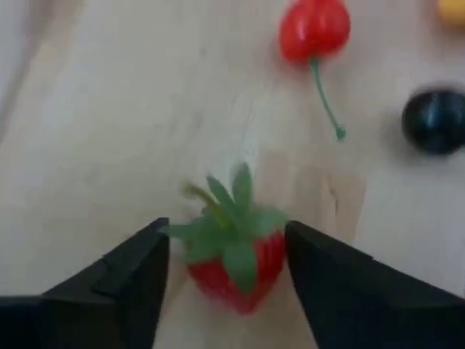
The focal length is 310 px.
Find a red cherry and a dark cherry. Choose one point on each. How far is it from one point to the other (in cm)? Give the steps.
Red cherry: pixel (312, 27), depth ~ 10.9 cm
Dark cherry: pixel (442, 120), depth ~ 10.4 cm
Gap in the image plane ~ 5.4 cm
Depth gap = 10.9 - 10.4 = 0.5 cm
Distance = sqrt(gap in the image plane**2 + depth gap**2) = sqrt(5.4**2 + 0.5**2) = 5.4 cm
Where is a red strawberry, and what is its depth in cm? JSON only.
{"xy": [236, 271], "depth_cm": 8.3}
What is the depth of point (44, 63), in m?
0.12
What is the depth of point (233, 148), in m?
0.12
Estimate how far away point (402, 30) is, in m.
0.13
